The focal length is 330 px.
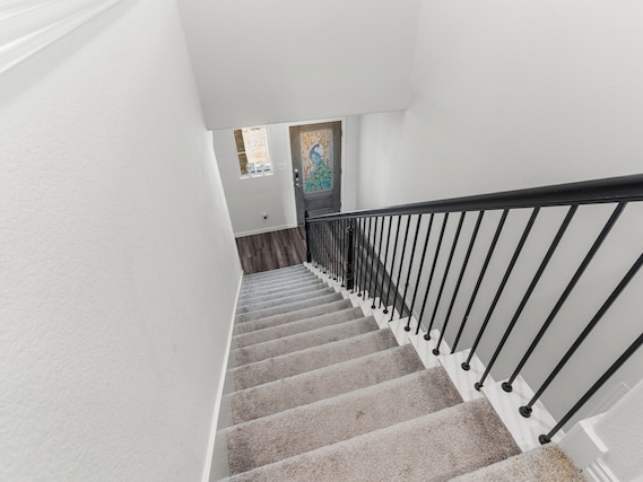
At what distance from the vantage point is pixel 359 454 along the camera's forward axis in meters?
1.13

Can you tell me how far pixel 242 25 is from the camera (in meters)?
2.54

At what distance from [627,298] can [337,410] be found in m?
1.26

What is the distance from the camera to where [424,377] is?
145 centimetres

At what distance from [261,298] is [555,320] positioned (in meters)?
2.77

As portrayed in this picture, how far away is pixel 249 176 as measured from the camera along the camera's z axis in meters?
5.34

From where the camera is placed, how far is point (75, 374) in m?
0.57

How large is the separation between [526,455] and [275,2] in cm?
299

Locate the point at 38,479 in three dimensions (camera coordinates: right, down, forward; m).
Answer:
(-0.38, 0.32, 0.47)

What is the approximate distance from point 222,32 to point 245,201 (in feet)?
10.5

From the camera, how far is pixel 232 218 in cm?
566

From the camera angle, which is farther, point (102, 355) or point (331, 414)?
point (331, 414)

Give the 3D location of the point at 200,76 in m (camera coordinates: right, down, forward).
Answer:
(-0.95, -1.30, 2.69)

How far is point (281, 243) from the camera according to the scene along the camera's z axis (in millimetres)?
5847

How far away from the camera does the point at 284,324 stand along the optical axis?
2.69m

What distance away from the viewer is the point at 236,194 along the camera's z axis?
5441 mm

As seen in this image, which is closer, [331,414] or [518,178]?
[331,414]

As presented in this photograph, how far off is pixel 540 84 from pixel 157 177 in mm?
1795

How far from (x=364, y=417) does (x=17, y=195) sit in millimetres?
1334

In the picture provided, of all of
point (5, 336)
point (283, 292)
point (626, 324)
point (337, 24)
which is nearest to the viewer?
point (5, 336)

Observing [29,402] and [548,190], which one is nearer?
[29,402]

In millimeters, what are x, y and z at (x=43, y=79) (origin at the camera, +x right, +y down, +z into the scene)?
(-471, -274, 591)

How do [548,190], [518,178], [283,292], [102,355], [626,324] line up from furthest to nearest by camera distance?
[283,292] > [518,178] > [626,324] > [548,190] > [102,355]
